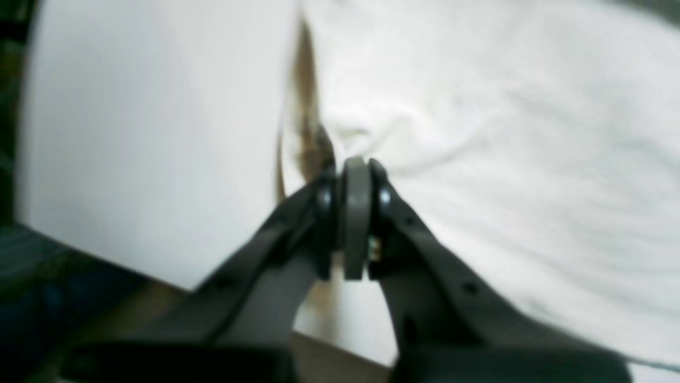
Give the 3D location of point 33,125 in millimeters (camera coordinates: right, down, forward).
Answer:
(-177, -39, 160)

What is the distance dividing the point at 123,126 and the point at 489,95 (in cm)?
18.2

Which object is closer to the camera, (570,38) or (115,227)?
(570,38)

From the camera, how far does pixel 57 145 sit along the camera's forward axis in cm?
16.0

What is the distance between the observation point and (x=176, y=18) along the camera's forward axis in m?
0.137

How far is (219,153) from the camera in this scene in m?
0.146

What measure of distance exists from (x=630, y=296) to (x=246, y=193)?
0.190 meters

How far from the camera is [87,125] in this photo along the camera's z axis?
15.4 cm

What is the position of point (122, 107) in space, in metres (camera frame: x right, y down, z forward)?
(-0.116, -0.045, 0.149)

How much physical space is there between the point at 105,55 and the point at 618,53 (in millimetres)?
236

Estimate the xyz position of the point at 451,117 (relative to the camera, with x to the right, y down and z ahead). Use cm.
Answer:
(4.7, -3.5, 12.9)

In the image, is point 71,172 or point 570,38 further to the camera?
point 71,172

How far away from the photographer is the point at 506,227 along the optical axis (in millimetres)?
134

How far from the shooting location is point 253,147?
14.3 cm

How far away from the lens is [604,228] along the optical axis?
5.07 inches

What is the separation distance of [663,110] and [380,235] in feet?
0.434

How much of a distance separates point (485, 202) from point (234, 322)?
119 mm

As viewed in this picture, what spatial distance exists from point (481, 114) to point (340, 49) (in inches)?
2.72

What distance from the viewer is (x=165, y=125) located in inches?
5.81

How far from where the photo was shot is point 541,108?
0.124m
